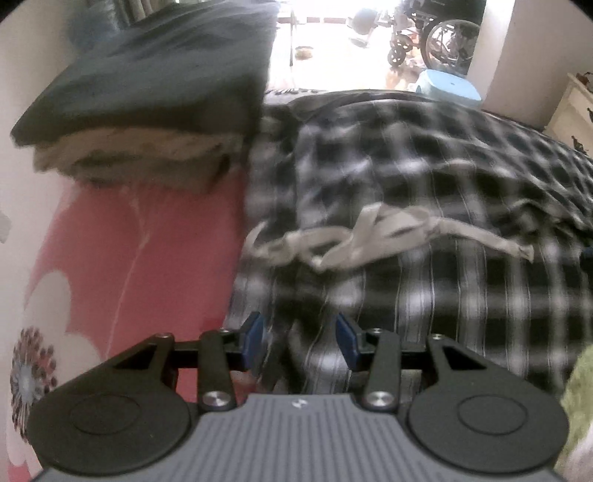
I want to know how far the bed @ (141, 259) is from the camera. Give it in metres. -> 0.211
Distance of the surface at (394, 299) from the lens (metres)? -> 0.176
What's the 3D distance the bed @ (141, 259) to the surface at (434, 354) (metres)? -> 0.227
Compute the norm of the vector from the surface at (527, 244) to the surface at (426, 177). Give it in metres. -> 0.116
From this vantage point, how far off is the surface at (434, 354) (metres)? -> 0.074
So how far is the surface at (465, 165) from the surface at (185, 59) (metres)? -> 0.250
